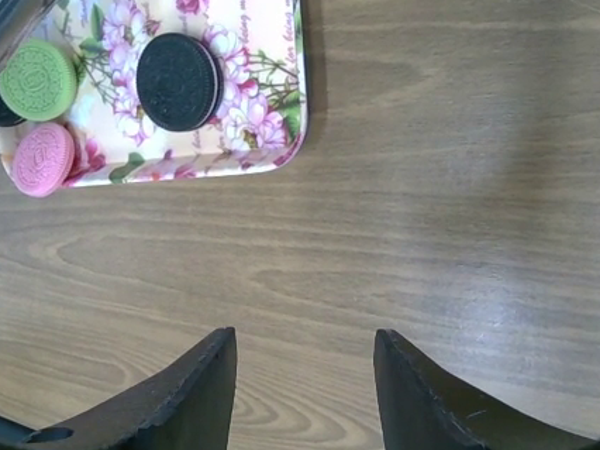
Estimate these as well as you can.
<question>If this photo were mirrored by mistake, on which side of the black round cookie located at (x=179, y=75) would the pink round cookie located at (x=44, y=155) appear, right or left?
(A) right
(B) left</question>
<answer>(A) right</answer>
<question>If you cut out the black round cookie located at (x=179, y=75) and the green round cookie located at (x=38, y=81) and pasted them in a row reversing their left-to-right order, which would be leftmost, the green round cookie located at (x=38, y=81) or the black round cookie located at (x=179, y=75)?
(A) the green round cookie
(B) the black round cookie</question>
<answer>(B) the black round cookie</answer>
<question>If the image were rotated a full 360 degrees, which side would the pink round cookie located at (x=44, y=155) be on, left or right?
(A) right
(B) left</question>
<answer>(B) left</answer>
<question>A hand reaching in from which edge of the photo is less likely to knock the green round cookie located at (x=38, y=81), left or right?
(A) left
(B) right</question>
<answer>(B) right</answer>
